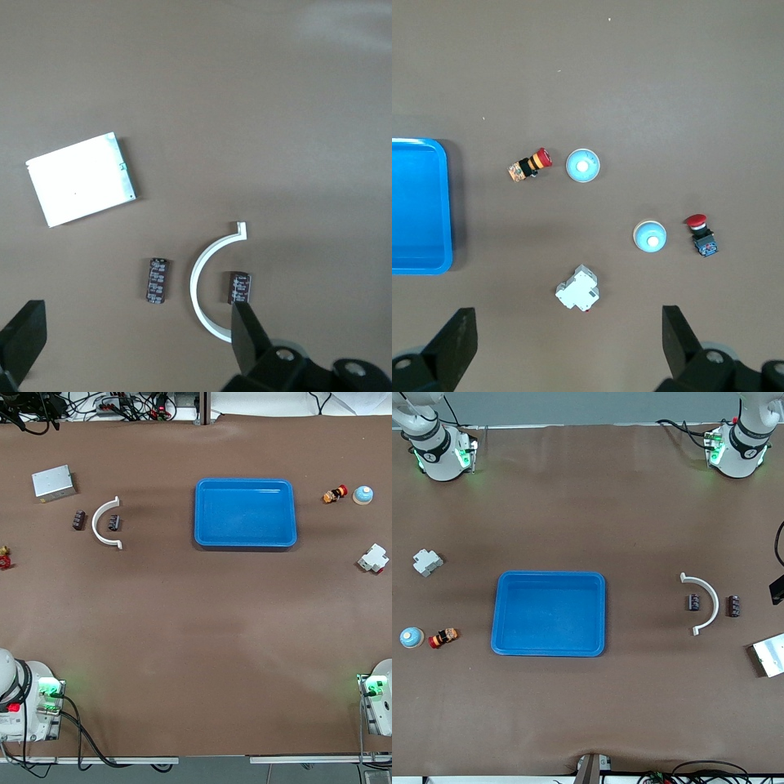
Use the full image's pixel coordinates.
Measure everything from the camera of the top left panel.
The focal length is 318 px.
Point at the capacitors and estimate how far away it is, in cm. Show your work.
Position in the image: (156, 280)
Edges: (154, 303), (160, 258)
Size in the image = √((160 - 154)² + (303 - 258)²) = 45 px
Actual size ≈ 6.6 cm
Depth = focal length · actual size / size in the image = 318 · 6.6 / 45 = 46.6 cm
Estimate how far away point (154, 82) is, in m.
0.470
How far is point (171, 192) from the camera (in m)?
0.480
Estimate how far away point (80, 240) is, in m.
0.485
